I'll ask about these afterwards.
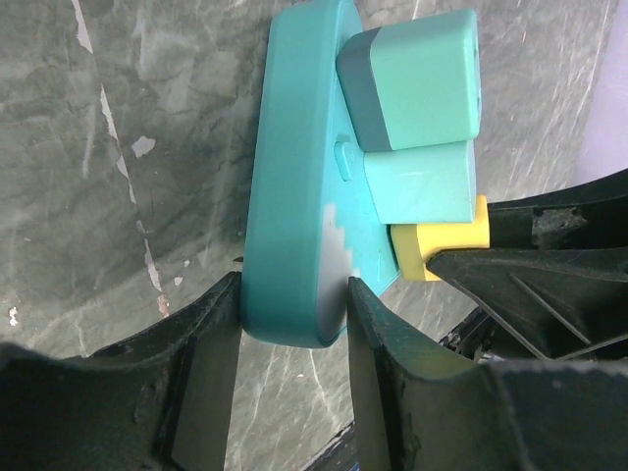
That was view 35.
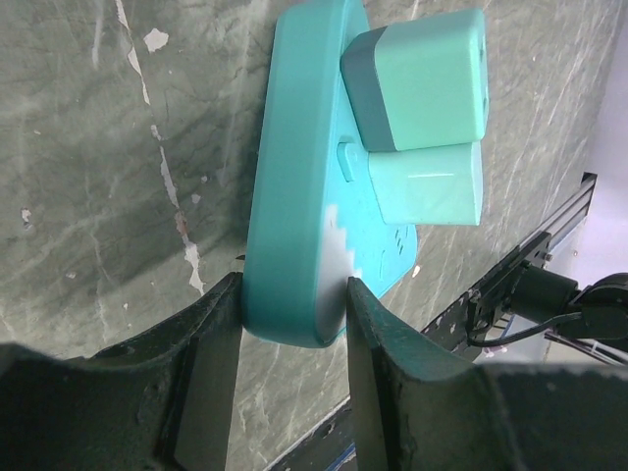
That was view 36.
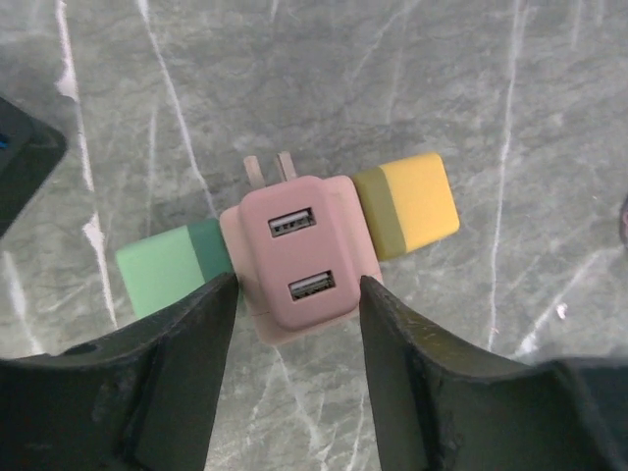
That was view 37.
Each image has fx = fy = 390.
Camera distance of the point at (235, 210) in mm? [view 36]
177
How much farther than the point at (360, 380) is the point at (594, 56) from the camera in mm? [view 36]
336
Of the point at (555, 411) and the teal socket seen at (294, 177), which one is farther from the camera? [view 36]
teal socket seen at (294, 177)
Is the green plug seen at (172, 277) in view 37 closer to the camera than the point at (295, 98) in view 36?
Nope
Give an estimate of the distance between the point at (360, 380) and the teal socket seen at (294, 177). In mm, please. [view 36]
69
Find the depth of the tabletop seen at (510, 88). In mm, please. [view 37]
233
